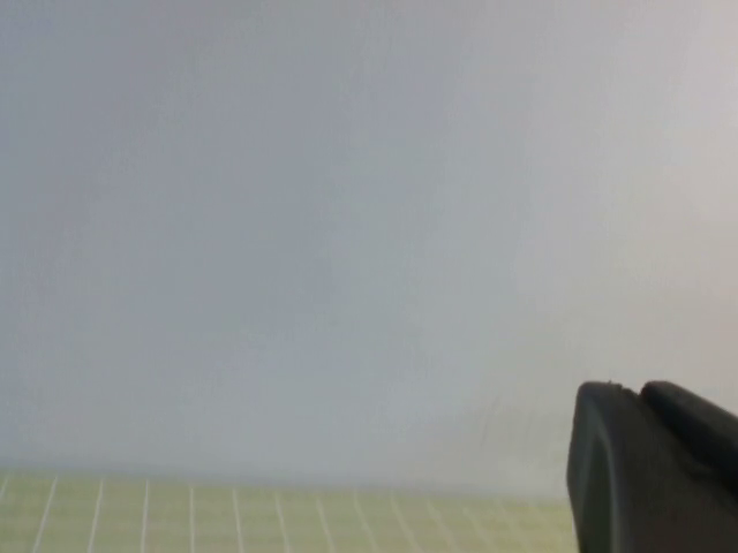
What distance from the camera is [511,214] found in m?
0.736

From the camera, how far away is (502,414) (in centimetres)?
81.6

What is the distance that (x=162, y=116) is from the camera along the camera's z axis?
24.73 inches

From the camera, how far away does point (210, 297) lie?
0.692 meters

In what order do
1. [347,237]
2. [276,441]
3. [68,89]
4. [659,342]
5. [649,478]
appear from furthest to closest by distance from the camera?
[659,342] → [276,441] → [347,237] → [68,89] → [649,478]

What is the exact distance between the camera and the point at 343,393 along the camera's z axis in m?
0.761

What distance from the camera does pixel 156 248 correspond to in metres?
0.664

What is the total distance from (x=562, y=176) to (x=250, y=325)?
0.360m

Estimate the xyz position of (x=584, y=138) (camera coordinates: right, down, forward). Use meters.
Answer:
(0.227, -0.154, 0.726)

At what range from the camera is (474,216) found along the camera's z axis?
727mm

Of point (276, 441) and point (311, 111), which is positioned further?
point (276, 441)

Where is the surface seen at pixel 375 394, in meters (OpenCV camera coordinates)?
(0.012, 0.119, 0.770)

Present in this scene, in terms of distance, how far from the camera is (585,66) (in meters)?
0.701

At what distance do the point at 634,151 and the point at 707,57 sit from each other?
117 millimetres

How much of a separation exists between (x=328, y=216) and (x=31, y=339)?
30.6 cm

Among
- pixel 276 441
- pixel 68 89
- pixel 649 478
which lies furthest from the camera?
pixel 276 441

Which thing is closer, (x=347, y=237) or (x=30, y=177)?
(x=30, y=177)

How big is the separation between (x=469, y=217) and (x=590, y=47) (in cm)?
20.3

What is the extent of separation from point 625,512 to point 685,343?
84.8 cm

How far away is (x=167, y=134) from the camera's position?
633 millimetres

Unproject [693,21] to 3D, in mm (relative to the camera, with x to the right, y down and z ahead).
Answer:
(332, -270, 709)

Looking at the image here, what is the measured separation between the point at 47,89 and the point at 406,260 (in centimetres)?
36.7

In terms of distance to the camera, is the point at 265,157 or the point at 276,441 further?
the point at 276,441
